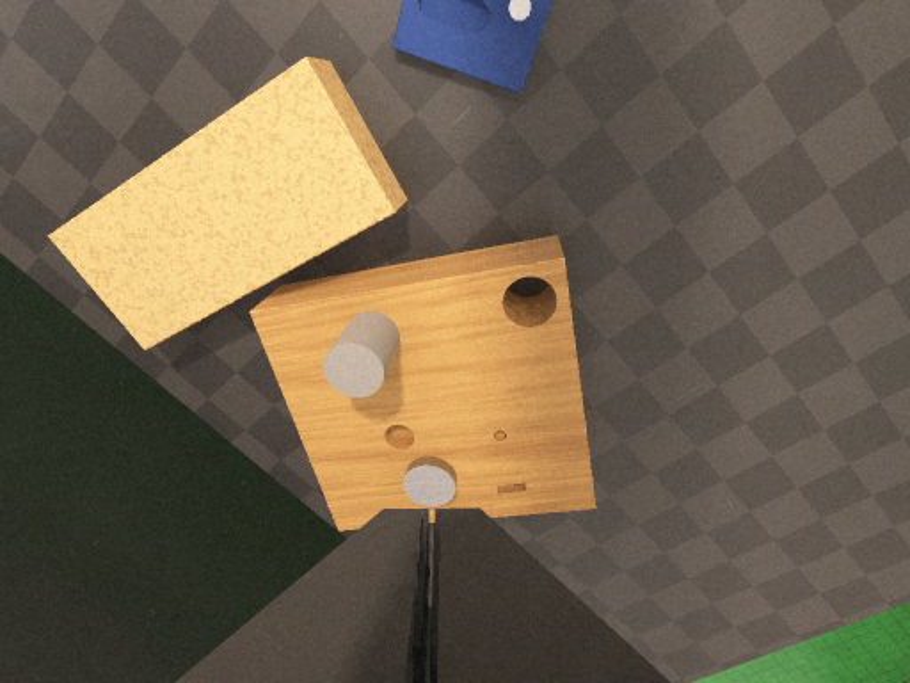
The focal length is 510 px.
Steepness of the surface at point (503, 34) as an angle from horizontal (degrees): 0°
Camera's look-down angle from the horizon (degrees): 64°
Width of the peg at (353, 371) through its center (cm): 2.9 centimetres
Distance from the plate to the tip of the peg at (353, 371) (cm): 3.8 centimetres
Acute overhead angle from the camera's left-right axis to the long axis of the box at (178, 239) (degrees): 29°
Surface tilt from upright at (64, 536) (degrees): 0°
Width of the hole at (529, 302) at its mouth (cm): 2.7 centimetres
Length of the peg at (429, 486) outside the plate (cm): 0.8 centimetres
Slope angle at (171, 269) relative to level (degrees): 0°
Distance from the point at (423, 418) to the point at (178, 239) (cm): 16.3 centimetres
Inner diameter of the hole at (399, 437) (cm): 1.8 centimetres
